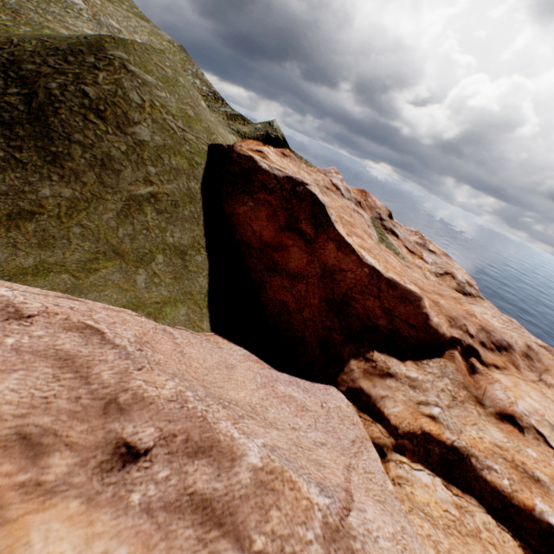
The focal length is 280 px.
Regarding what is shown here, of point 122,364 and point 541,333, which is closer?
point 122,364

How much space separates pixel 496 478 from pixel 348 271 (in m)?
14.4

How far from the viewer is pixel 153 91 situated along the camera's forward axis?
2092cm

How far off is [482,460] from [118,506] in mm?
18906

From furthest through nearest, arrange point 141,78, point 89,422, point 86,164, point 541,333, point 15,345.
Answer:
1. point 541,333
2. point 141,78
3. point 86,164
4. point 15,345
5. point 89,422

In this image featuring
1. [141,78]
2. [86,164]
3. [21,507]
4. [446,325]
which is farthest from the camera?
[446,325]

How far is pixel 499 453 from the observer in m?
16.8

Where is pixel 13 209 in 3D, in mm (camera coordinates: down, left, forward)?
(-3445, 13537, 14227)

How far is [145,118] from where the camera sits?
1969 cm

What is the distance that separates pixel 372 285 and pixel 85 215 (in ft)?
62.2

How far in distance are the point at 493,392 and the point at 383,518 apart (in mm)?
17202

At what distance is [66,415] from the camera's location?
9.21 metres

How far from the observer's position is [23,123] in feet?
53.3

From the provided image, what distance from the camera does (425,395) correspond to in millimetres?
19188

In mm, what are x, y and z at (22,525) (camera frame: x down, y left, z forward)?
(6633, 6771, 7383)

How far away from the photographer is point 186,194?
66.4 ft

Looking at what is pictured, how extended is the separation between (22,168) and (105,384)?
13454mm

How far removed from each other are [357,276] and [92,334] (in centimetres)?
1610

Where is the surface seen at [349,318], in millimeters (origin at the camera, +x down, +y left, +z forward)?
(3117, -5480, 21000)

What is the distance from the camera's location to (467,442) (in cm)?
1677

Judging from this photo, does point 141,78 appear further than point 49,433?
Yes

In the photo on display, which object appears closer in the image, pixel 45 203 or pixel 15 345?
pixel 15 345

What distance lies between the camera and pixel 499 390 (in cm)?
2189
